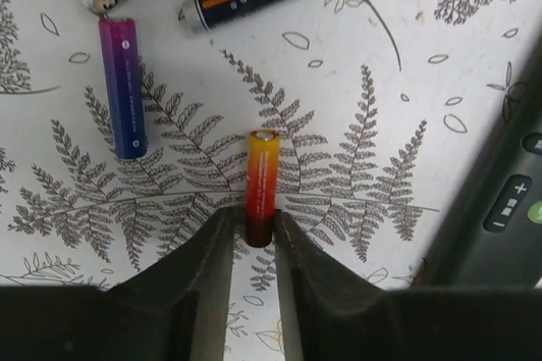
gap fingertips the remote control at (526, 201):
0.092 m.
